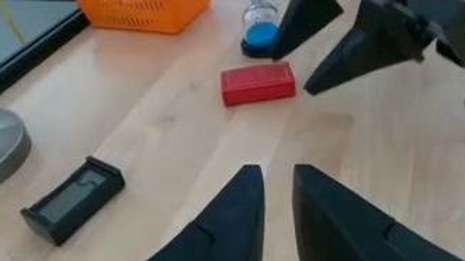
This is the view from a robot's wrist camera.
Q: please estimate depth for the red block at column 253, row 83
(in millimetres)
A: Approximately 380 millimetres.
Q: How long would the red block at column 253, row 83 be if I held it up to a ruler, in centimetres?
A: Roughly 6.1 centimetres at its longest.
